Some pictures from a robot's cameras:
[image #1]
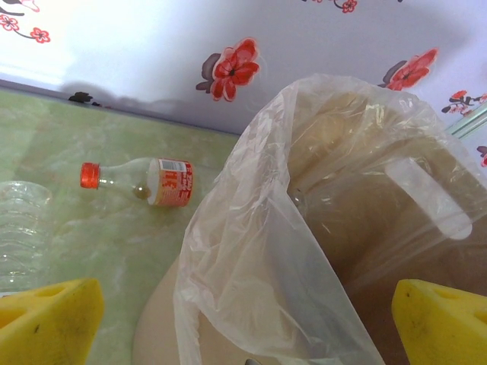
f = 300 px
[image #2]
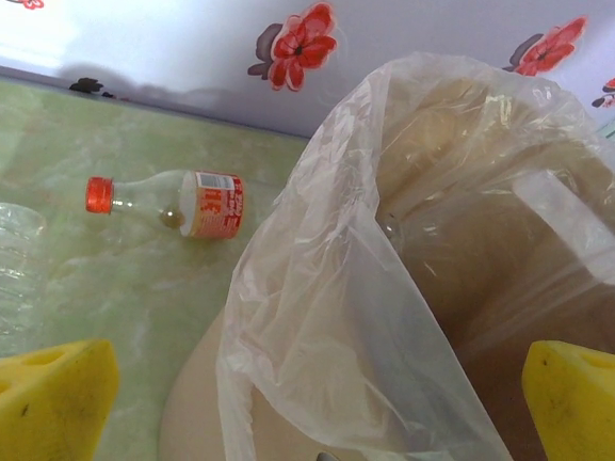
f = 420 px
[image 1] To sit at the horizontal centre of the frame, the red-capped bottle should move right.
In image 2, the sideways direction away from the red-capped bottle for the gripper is right.
